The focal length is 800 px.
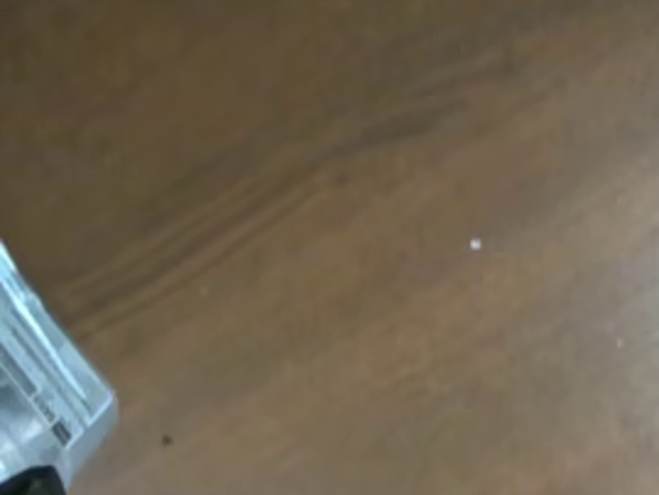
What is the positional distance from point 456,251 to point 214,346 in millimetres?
128

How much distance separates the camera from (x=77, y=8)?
0.376 metres

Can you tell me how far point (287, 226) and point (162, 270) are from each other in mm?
64

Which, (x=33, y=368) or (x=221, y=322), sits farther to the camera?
(x=221, y=322)

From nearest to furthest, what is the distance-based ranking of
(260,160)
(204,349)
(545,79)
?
(545,79) < (260,160) < (204,349)

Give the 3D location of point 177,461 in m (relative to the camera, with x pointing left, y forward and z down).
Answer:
(0.074, 0.420, 0.108)

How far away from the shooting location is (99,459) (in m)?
0.425

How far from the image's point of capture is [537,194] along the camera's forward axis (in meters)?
0.365

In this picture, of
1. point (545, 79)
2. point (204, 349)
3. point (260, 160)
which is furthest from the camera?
point (204, 349)

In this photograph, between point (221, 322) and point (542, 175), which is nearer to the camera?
point (542, 175)

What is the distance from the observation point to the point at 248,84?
373mm

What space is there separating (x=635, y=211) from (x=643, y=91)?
57mm

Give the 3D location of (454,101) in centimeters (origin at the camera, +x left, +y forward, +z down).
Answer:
(-5.8, 36.1, -6.7)

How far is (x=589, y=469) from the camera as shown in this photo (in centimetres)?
39.2

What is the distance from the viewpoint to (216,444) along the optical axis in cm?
41.5

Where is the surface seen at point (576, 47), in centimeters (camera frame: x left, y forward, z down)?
(-11.3, 34.8, -9.1)

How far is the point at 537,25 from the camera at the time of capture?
34.9 centimetres

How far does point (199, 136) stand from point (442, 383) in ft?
0.545

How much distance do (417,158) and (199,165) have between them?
4.01 inches

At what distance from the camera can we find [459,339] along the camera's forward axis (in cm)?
38.6

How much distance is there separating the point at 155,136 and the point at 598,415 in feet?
0.831

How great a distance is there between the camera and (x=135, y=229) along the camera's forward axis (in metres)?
0.395
